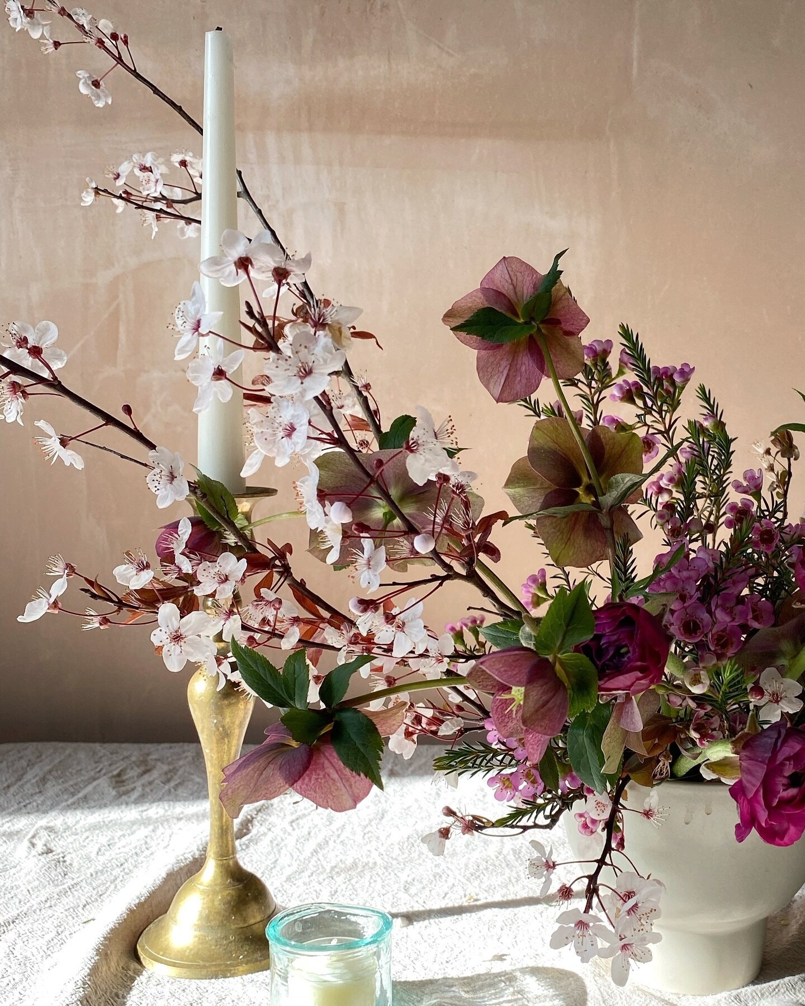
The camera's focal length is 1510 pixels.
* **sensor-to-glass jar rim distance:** 73.2 cm
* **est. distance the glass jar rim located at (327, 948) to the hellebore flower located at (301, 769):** 19.1 cm
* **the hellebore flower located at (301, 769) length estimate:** 7.5 cm
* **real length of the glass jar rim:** 6.3 cm
